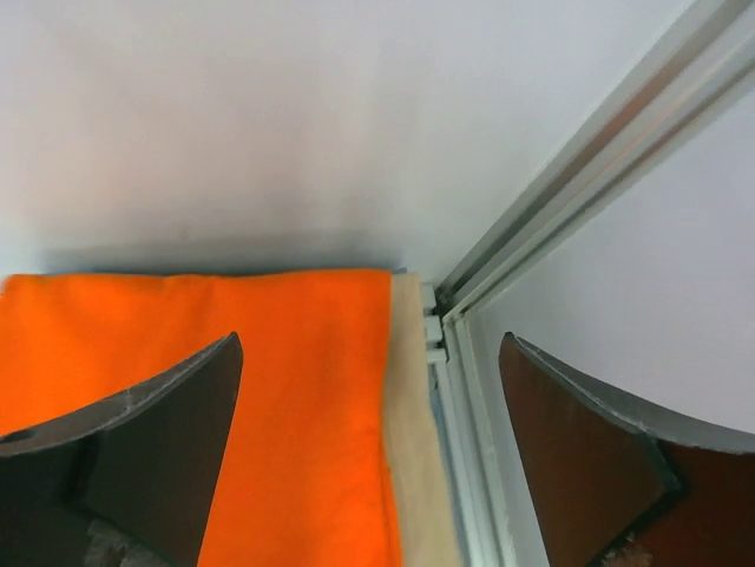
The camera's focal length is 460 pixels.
(1) How much do the fingers need to go left or right to get in line with the orange cloth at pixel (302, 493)? Use metres. Digits only. Positive means right.
Solution: -0.036
